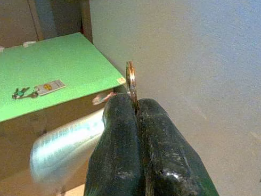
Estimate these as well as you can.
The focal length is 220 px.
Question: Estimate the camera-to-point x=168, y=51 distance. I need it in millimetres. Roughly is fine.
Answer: 445 mm

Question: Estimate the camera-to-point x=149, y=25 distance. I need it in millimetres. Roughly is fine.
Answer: 471 mm

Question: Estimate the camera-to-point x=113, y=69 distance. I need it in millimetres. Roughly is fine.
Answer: 698 mm

